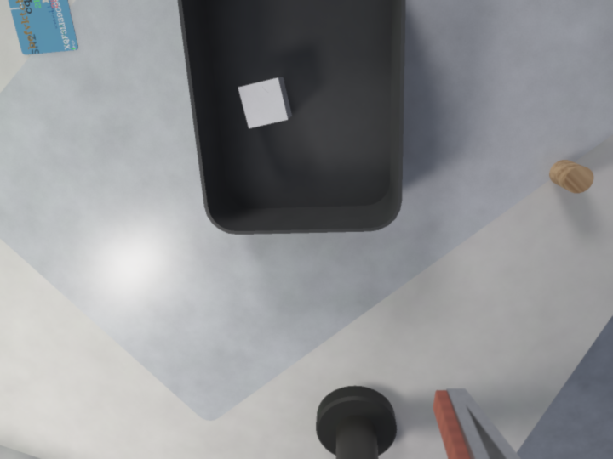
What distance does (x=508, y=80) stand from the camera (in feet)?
1.289

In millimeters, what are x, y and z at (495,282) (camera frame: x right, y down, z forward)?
(190, 53, 456)

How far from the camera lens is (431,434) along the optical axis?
524 mm

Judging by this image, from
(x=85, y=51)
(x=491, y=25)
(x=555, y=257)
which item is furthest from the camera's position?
(x=555, y=257)

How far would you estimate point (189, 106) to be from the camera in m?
0.420

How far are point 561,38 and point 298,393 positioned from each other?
43.4 cm

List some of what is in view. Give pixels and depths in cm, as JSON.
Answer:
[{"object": "cube", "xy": [265, 102], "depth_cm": 37.8}, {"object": "bin", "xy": [329, 104], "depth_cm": 40.8}, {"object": "cylinder", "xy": [571, 176], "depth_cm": 38.5}]

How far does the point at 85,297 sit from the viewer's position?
1.626ft

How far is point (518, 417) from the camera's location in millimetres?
507

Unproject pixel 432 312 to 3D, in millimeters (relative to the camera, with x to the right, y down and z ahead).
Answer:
(130, 86, 472)

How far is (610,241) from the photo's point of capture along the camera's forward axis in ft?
1.423

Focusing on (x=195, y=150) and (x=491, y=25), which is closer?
(x=491, y=25)

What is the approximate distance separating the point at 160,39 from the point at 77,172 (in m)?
0.155

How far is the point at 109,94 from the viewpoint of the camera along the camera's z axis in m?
0.422

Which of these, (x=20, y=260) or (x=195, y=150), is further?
(x=20, y=260)

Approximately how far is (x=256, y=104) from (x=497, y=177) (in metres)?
0.229

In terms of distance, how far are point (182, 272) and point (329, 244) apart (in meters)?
0.157

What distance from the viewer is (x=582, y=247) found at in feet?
1.435
